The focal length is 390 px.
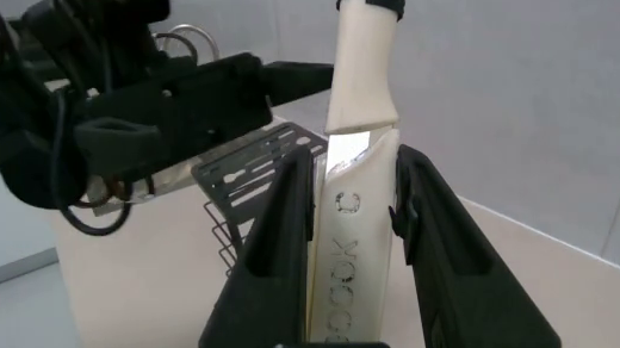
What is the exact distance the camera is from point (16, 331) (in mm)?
1442

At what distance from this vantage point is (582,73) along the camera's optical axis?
0.44m

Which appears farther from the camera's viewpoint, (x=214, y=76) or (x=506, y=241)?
(x=506, y=241)

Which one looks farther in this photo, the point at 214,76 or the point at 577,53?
the point at 577,53

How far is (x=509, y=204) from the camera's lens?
59.0 cm

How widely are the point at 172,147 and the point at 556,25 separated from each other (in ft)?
1.51

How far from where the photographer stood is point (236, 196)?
340 mm

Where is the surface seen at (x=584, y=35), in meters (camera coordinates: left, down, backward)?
(-0.311, -0.158, -0.422)

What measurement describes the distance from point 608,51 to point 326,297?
46.9 centimetres

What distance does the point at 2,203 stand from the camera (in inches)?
60.28

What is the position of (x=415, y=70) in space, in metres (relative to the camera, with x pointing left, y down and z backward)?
(-0.183, -0.179, -0.667)

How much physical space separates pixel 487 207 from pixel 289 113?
613 mm

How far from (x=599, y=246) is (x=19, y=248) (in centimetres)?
194.1

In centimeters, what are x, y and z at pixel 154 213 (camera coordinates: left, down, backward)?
(27.1, 7.0, -69.0)

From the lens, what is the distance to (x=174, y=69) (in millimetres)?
233

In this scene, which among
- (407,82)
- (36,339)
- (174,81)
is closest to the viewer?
(174,81)

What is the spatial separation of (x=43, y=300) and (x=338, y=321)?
1.82 metres

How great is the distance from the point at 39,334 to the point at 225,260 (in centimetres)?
127.4

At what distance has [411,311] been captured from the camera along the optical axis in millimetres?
447

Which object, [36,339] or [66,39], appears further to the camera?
[36,339]

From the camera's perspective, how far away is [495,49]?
52.3 centimetres

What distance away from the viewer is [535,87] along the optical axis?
1.621ft

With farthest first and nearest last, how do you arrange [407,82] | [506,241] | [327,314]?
[407,82]
[506,241]
[327,314]
